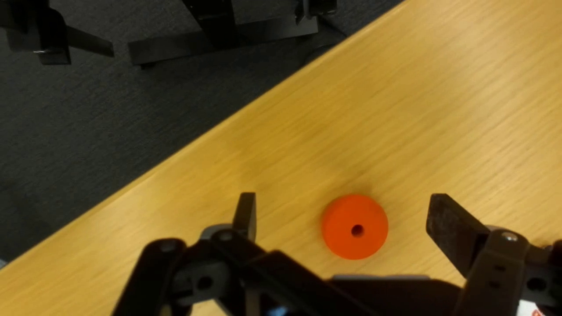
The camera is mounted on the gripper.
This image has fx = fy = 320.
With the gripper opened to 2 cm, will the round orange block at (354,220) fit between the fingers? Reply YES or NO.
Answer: NO
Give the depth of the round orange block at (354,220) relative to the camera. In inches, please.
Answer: The depth is 7.0 in.
